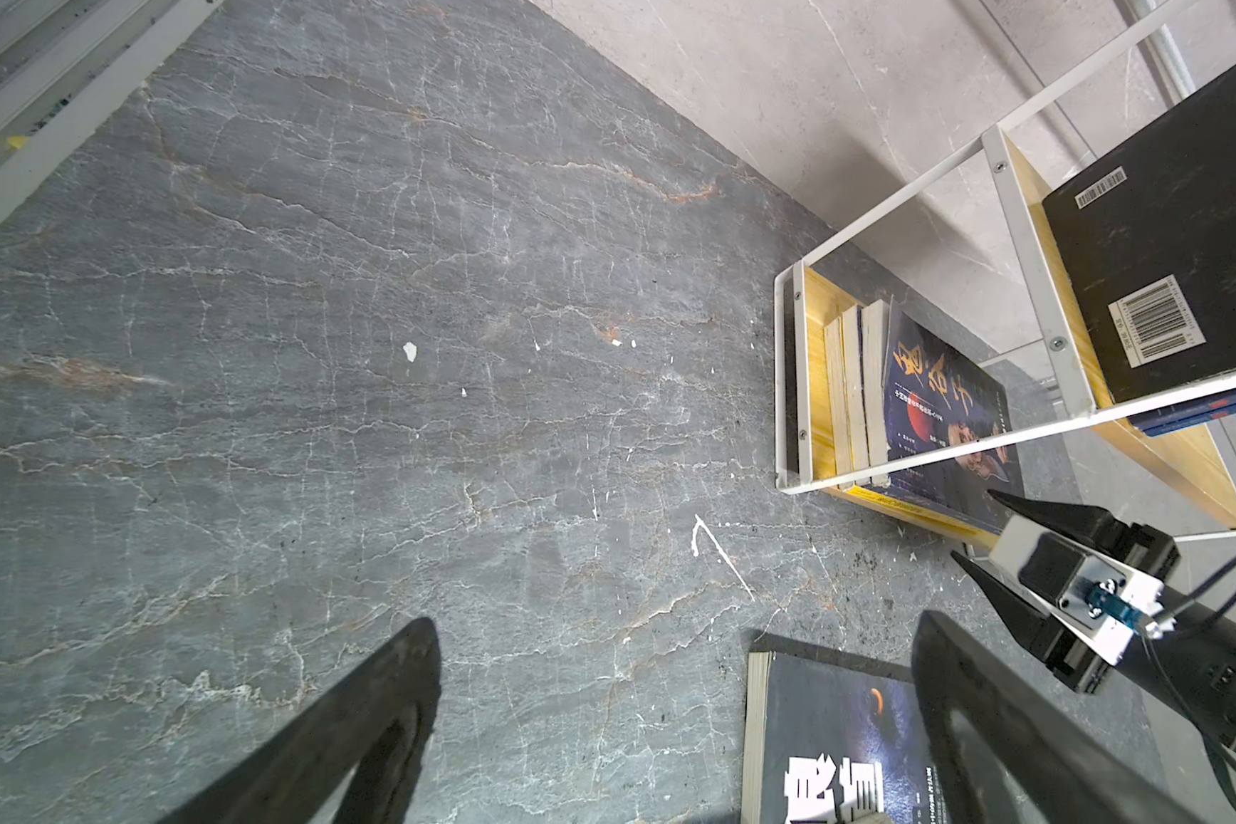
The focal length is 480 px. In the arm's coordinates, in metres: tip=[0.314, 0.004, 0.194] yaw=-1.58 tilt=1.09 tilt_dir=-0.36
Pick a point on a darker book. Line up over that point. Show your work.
Darker book: at (1209, 228)
Where the gripper would land: (472, 658)
Offset right in the image ≈ 0.245 m
Offset up in the image ≈ 0.167 m
Image right, in the arm's axes = (cos(yaw), sin(yaw)) = (cos(-1.58), sin(-1.58)) = (-0.009, -1.000)
Image up, in the arm's axes = (-sin(yaw), cos(yaw)) = (1.000, -0.009)
Move = offset right × image right + offset up × image up = 0.245 × (-0.009, -1.000) + 0.167 × (1.000, -0.009) = (0.165, -0.247) m
New position = tip + move = (0.314, 0.004) + (0.165, -0.247) = (0.479, -0.243) m
Length of the move = √(0.165² + (-0.247)²) = 0.297 m
Lined up before the move (within 0.02 m)? 0.297 ≥ 0.02, so no
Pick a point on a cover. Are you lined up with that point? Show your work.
Cover: at (943, 401)
Where the gripper would land: (472, 658)
Offset right in the image ≈ 0.317 m
Offset up in the image ≈ 0.174 m
Image right, in the arm's axes = (cos(yaw), sin(yaw)) = (cos(-1.58), sin(-1.58)) = (-0.009, -1.000)
Image up, in the arm's axes = (-sin(yaw), cos(yaw)) = (1.000, -0.009)
Move = offset right × image right + offset up × image up = 0.317 × (-0.009, -1.000) + 0.174 × (1.000, -0.009) = (0.171, -0.319) m
New position = tip + move = (0.314, 0.004) + (0.171, -0.319) = (0.485, -0.315) m
Length of the move = √(0.171² + (-0.319)²) = 0.362 m
Lined up (within 0.02 m)? 0.362 ≥ 0.02, so no
